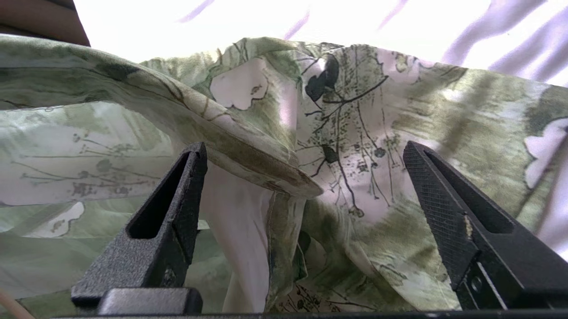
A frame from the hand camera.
<question>distance from camera to the spot at pixel 501,194, in cm?</question>
<answer>18.5 centimeters</answer>
<question>Next: the spot at pixel 393,50 or the spot at pixel 486,125, which is closer to the camera?</question>
<answer>the spot at pixel 486,125</answer>
<question>Now find how far the spot at pixel 393,50 is from the spot at pixel 486,125. [cm]</question>
<answer>8.5 centimeters</answer>
